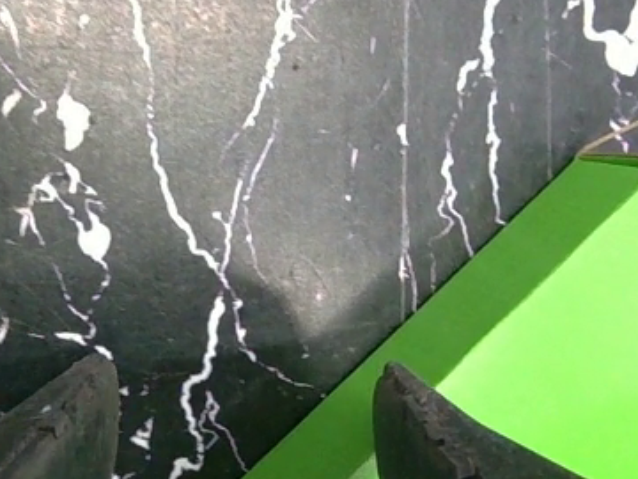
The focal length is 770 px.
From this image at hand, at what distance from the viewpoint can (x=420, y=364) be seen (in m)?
0.159

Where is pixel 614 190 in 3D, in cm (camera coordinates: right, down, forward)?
(6.3, -1.0, 17.2)

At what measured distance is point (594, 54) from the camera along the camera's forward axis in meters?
0.188

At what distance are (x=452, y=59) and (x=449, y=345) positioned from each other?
0.201 feet

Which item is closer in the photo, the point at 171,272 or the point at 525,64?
the point at 171,272

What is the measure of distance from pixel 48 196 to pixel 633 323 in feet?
0.413

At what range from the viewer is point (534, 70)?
7.11 inches

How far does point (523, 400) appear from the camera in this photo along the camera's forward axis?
0.161 meters

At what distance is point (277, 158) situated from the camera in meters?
0.156

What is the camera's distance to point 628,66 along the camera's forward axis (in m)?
0.193

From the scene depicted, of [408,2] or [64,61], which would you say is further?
[408,2]

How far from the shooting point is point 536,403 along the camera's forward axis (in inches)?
6.41

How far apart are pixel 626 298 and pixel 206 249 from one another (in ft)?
0.299

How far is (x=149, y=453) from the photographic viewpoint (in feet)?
0.504

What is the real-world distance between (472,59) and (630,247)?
53 millimetres

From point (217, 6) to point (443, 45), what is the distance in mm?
51

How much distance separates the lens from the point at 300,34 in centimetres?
15.3

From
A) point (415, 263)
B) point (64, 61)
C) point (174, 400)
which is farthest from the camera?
point (415, 263)

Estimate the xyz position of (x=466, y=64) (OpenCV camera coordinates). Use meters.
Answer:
(0.032, -0.038, 0.172)

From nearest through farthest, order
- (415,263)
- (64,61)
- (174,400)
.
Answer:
(64,61)
(174,400)
(415,263)

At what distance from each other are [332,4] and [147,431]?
0.094 m

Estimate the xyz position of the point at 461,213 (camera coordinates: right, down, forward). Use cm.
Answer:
(3.2, -0.6, 17.9)

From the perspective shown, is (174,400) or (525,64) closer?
(174,400)
